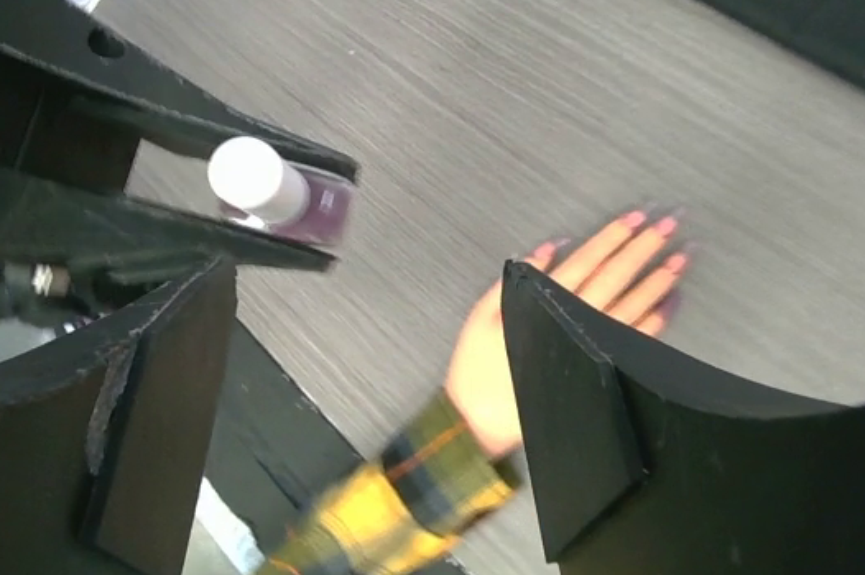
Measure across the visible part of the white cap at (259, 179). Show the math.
Real size ≈ 1.5 cm
Endpoints: (243, 211), (274, 151)
Apparent size = √((274 − 243)² + (211 − 151)²) = 68 px
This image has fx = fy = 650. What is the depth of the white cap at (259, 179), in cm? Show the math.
Distance from the camera = focal length × real size ÷ apparent size = 650 × 1.5 ÷ 68 = 14.3 cm
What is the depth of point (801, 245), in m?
0.367
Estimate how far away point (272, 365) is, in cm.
48.1
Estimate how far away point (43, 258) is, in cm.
16.2
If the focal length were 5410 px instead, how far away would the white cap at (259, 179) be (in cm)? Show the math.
Distance from the camera = focal length × real size ÷ apparent size = 5410 × 1.5 ÷ 68 = 119.3 cm
